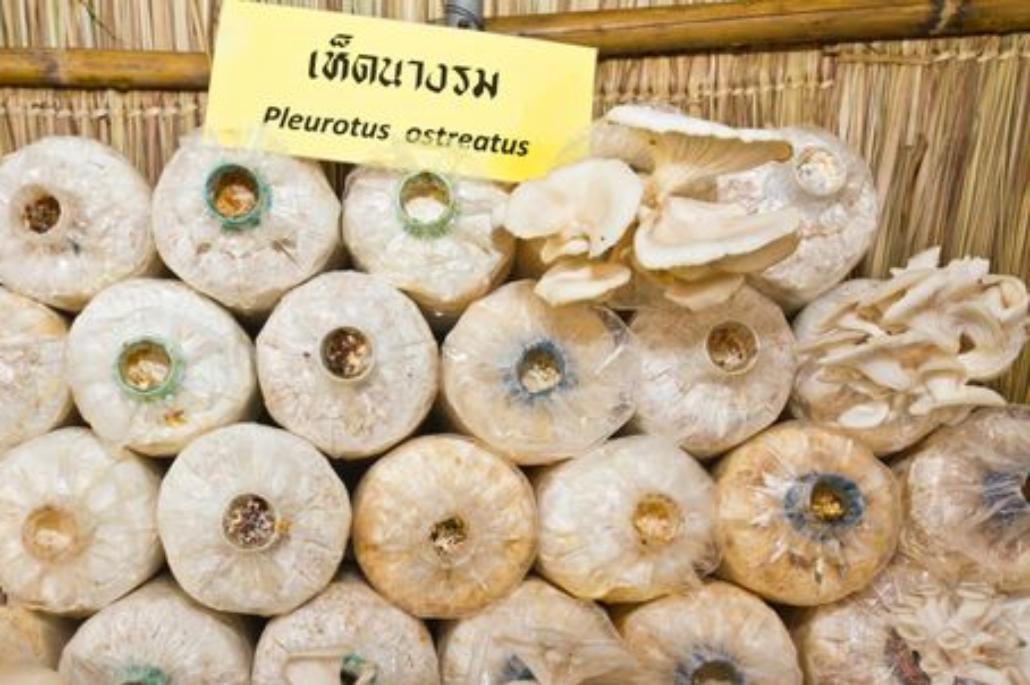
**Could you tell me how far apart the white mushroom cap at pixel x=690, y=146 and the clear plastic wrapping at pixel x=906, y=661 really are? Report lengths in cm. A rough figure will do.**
Around 31 cm, point to point.

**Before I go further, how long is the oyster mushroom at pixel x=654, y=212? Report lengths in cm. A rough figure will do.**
I'd guess 15 cm.

